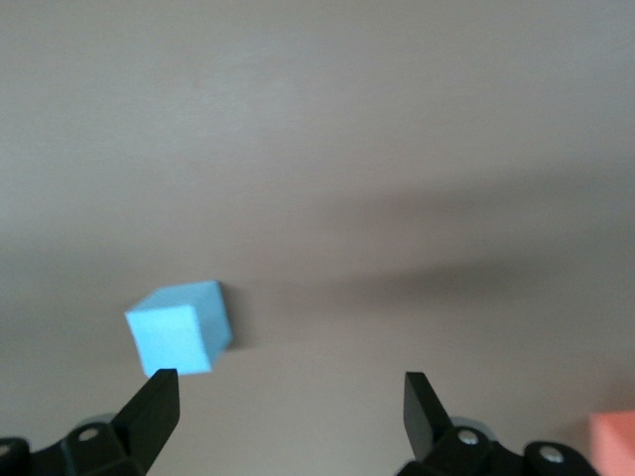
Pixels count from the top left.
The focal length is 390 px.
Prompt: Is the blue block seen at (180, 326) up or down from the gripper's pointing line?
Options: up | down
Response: down

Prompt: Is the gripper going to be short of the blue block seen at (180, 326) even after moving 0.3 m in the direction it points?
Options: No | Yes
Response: No

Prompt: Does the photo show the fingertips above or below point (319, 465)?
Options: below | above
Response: above

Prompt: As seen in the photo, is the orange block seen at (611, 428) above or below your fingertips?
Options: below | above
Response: below

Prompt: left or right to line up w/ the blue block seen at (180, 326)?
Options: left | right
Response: left

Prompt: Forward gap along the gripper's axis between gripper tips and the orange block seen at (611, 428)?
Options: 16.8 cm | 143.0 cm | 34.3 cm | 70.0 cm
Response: 16.8 cm

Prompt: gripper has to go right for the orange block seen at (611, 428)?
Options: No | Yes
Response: Yes

